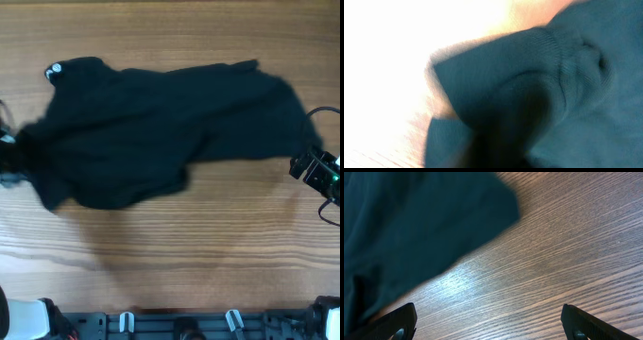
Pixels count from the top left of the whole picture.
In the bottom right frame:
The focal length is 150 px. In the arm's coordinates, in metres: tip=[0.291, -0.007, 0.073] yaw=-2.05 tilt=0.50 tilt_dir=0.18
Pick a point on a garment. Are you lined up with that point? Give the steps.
Garment: pixel (414, 227)
Spot straight below the gripper: (515, 283)
Error right in the picture ≈ -0.150 m
Error up in the picture ≈ 0.071 m
Picture right, in the arm's axes = (cos(yaw), sin(yaw)) = (cos(-2.05), sin(-2.05)) = (-0.461, -0.887)
Picture up, in the arm's axes = (-sin(yaw), cos(yaw)) = (0.887, -0.461)
Move = error right · picture right + error up · picture up = -0.150 · (-0.461, -0.887) + 0.071 · (0.887, -0.461) = (0.132, 0.100) m
Target = tip + move = (0.291, -0.007) + (0.132, 0.100) = (0.423, 0.093) m
Distance to move = √(0.132² + 0.100²) = 0.166 m
Lined up (within 0.02 m)? 0.166 ≥ 0.02, so no
